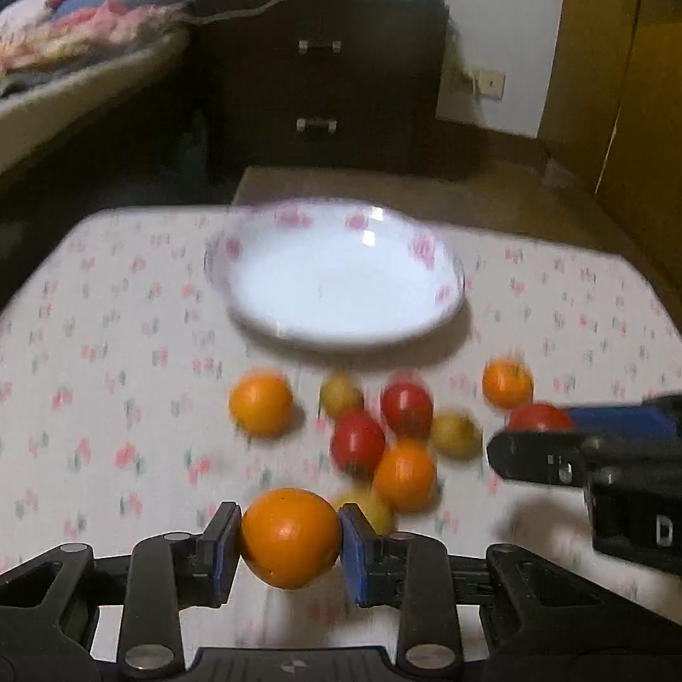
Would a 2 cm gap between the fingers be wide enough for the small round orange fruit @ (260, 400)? no
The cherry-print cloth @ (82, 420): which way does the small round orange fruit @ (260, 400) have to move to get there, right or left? left
